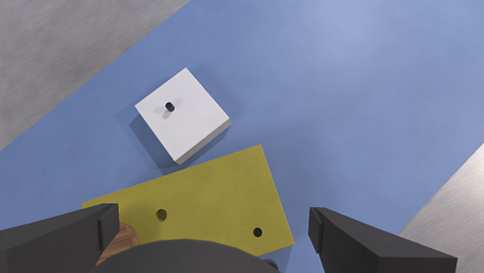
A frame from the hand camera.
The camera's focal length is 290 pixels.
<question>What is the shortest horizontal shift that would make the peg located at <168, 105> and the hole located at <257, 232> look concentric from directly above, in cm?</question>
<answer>13</answer>
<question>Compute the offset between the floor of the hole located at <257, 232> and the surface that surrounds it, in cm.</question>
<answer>1</answer>
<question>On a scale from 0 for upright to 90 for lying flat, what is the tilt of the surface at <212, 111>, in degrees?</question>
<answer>90</answer>
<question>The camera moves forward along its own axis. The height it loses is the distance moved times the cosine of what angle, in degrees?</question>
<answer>20</answer>
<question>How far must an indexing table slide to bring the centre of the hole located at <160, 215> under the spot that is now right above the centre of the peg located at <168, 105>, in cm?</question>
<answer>9</answer>
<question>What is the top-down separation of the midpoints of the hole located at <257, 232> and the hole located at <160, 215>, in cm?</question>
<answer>7</answer>
